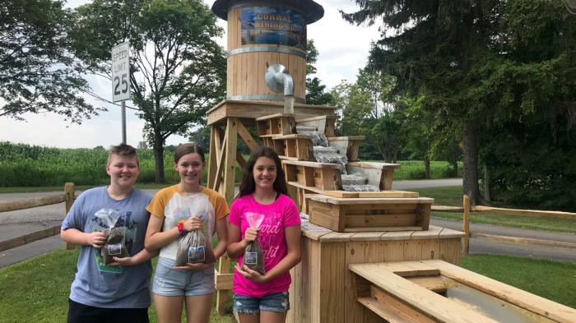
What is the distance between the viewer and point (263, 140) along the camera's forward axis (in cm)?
538

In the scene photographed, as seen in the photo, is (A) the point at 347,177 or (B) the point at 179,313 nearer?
(B) the point at 179,313

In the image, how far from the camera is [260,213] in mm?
2713

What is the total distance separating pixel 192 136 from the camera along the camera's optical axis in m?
25.9

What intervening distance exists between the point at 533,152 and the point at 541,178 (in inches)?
48.4

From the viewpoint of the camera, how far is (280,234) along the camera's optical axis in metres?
2.70

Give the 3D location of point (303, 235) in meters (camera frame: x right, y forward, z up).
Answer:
(0.12, 3.08, -0.57)

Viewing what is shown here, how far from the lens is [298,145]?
4.13 metres

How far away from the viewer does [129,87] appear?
4.84 metres

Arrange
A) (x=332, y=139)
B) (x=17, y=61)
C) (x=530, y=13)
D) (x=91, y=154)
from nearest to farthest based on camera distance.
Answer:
(x=332, y=139) < (x=530, y=13) < (x=17, y=61) < (x=91, y=154)

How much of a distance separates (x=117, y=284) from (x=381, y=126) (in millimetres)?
31048

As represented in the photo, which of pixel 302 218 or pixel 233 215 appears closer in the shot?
pixel 233 215

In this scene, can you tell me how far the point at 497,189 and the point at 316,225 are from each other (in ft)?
59.0

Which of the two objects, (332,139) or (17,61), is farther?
(17,61)

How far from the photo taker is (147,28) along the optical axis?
2281 centimetres

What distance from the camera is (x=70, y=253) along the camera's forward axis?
7.92 m

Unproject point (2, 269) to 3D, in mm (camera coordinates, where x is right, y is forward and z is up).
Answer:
(-4773, 6750, -1804)

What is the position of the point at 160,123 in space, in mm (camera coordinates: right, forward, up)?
(-7368, 23219, 2180)

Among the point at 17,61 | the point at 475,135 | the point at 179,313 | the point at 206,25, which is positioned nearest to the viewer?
the point at 179,313

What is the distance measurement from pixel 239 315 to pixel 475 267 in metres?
6.11

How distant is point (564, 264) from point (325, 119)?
6353 millimetres

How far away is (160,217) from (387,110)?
3522 cm

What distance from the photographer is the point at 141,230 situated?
8.29 feet
